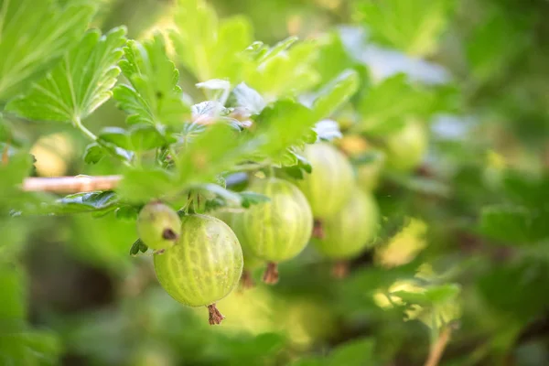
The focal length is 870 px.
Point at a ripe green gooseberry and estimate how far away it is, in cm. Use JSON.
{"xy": [201, 263], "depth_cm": 17.3}
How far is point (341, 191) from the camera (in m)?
0.23
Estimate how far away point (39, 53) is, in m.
0.17
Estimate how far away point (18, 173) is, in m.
0.15
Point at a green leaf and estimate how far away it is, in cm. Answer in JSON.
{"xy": [75, 80], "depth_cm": 17.8}
